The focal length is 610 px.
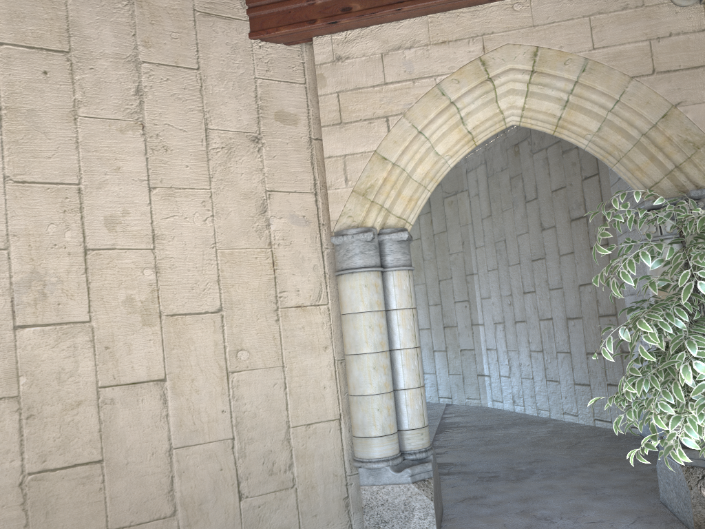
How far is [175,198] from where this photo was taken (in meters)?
3.24

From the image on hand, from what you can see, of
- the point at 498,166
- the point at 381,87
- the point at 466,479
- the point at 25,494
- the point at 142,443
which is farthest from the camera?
the point at 498,166

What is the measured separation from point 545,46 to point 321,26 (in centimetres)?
125

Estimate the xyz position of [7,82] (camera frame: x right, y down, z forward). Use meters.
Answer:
(-1.63, -1.00, 2.89)

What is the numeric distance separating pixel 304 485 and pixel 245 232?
4.79 feet

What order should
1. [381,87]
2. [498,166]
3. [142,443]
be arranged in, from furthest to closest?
[498,166] > [381,87] > [142,443]

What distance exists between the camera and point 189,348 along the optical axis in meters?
3.19

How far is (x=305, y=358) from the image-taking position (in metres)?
3.52

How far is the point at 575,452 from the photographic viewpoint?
16.7ft

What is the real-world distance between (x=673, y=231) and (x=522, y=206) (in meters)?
3.82

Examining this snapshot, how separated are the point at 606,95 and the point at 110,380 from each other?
2.97 metres

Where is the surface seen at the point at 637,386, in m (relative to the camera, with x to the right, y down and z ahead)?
(0.97, 0.32, 2.08)

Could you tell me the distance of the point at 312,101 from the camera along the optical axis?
372 cm

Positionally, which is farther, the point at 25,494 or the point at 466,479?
the point at 466,479

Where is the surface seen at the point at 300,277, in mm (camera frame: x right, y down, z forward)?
(-304, -92, 3562)

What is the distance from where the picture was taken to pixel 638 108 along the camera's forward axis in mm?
3241

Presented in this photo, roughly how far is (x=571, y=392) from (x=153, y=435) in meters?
4.73

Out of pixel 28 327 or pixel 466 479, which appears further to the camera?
pixel 466 479

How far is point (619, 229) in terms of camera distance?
7.70 ft

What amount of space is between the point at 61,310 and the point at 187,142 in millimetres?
1101

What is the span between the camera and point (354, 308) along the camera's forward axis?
3437 mm

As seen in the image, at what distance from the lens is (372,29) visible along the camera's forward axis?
354cm

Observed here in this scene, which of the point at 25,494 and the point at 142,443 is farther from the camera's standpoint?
the point at 142,443
